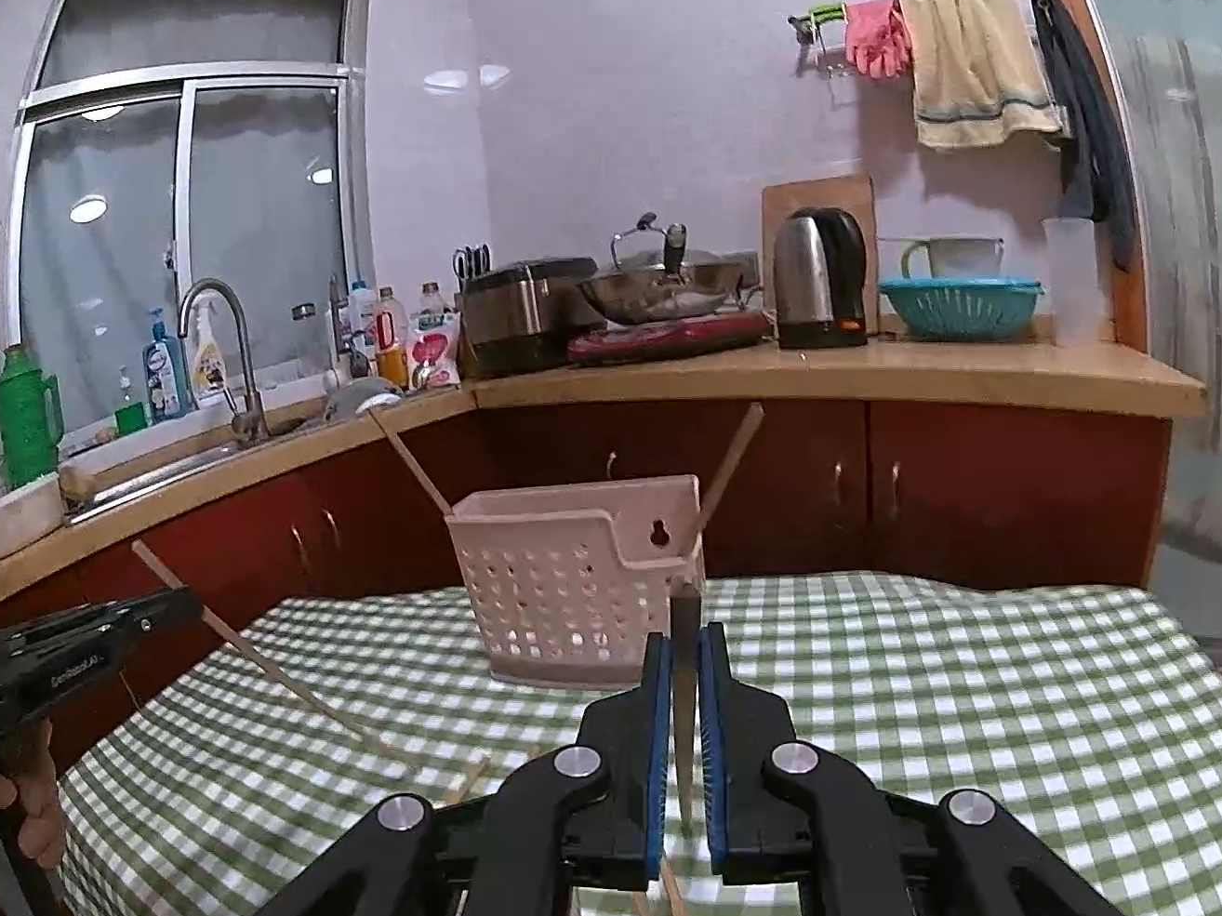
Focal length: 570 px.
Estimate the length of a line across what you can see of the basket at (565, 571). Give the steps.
True span ≈ 15.3 cm
Opposite edges: (571, 486), (586, 684)
Span in pixels = √((586 − 571)² + (684 − 486)²) = 199 px
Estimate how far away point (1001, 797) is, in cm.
25.8
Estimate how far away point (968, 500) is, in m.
0.61
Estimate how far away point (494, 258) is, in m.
1.65
